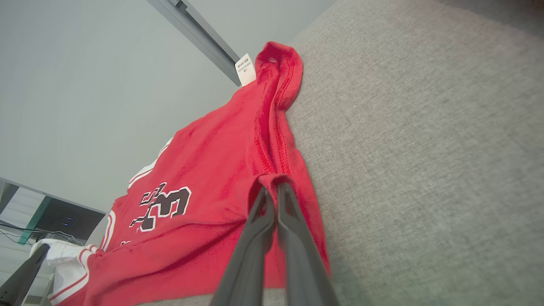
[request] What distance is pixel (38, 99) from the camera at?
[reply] Roughly 622 mm
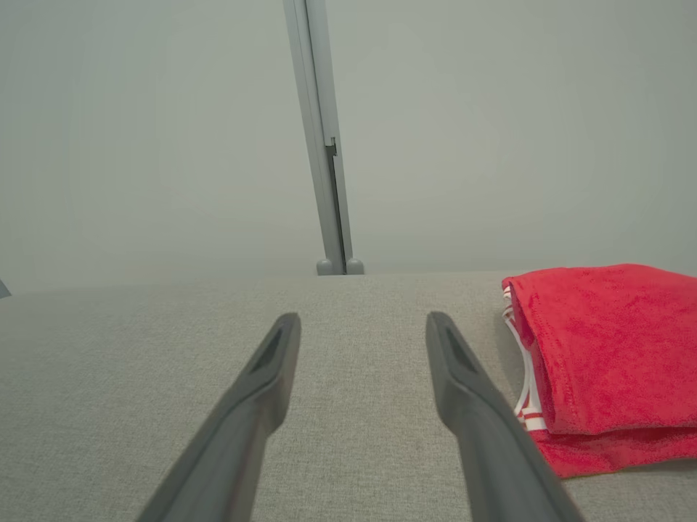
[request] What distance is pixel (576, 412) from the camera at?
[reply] Roughly 216 mm
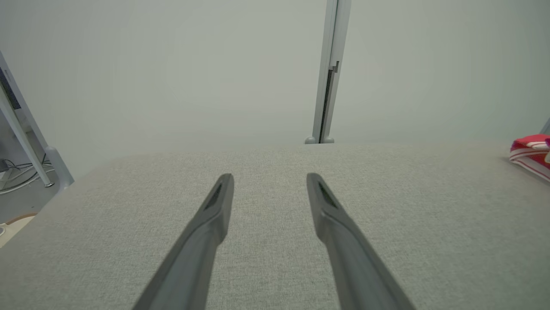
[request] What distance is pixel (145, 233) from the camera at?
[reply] Roughly 247 mm
